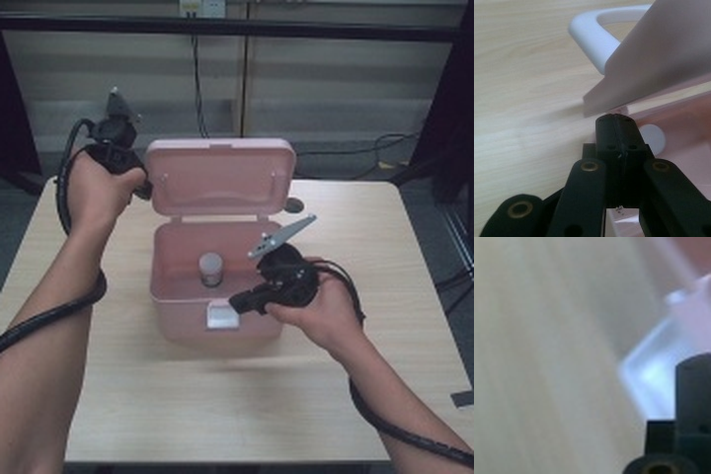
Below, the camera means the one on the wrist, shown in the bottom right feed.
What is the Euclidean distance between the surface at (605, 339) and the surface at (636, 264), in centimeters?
Taking depth into account, the surface at (605, 339) and the surface at (636, 264) are 5.3cm apart.

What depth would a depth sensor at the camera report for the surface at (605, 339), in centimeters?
Measured from the camera, the surface at (605, 339) is 27.9cm away.

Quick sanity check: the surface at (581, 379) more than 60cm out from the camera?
No

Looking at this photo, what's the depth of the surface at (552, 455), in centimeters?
The image puts the surface at (552, 455) at a depth of 25.9cm.

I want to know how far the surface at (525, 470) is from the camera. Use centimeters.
The image puts the surface at (525, 470) at a depth of 26.1cm.

